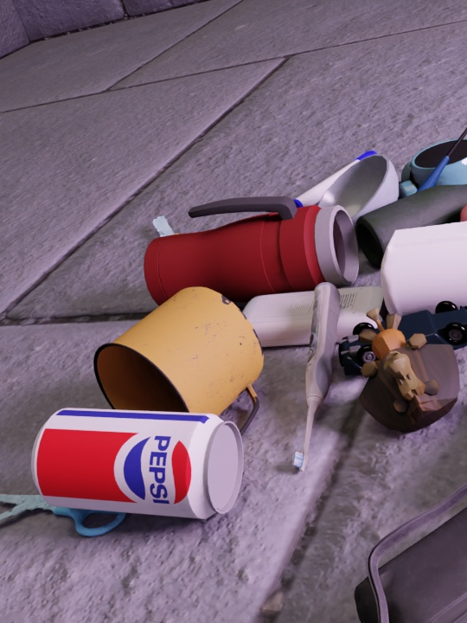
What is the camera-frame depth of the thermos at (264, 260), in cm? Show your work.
Opposite edges: (144, 275), (356, 241)
True size parallel to the image plane ≈ 20.8 cm
Size in the image = √((356 − 144)² + (275 − 241)²) = 215 px
Focal length ≈ 790 px
Depth = focal length × true size / size in the image = 790 × 20.8 / 215 = 76.4 cm
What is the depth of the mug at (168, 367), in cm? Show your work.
Opposite edges: (93, 359), (263, 359)
True size parallel to the image plane ≈ 13.4 cm
Size in the image = 263 − 93 = 170 px
Depth = focal length × true size / size in the image = 790 × 13.4 / 170 = 62.3 cm
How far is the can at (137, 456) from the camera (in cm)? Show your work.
Opposite edges: (32, 456), (244, 468)
True size parallel to the image plane ≈ 14.7 cm
Size in the image = √((244 − 32)² + (468 − 456)²) = 212 px
Depth = focal length × true size / size in the image = 790 × 14.7 / 212 = 54.8 cm
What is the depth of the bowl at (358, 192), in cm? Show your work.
Opposite edges: (319, 205), (393, 164)
True size parallel to the image plane ≈ 9.0 cm
Size in the image = √((393 − 319)² + (205 − 164)²) = 85 px
Depth = focal length × true size / size in the image = 790 × 9.0 / 85 = 83.6 cm
